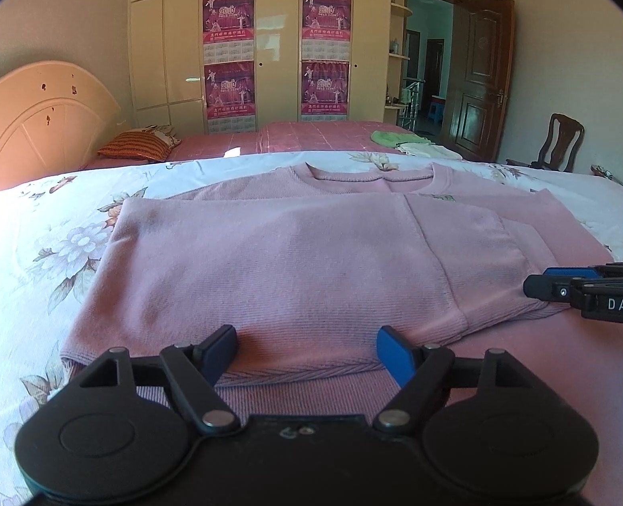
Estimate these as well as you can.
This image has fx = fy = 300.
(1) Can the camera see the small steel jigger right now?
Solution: no
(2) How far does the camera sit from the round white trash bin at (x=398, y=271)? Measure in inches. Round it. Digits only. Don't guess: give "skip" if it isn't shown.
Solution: skip
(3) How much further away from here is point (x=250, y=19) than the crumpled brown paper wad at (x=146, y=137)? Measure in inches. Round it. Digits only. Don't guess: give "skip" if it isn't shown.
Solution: skip
